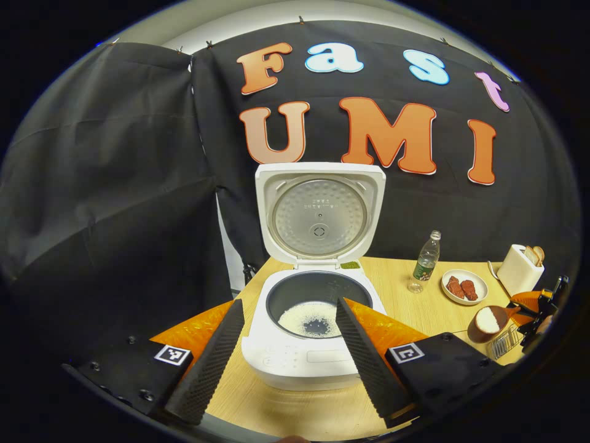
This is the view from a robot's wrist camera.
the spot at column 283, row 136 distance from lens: 73.3 centimetres.
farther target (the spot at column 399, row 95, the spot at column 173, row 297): The spot at column 173, row 297.
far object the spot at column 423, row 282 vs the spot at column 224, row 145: The spot at column 224, row 145.
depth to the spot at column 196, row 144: 81.1 centimetres.
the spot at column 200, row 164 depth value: 85.4 centimetres.
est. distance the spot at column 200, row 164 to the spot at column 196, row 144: 12.2 centimetres.
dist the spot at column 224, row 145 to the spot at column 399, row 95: 81.8 centimetres.
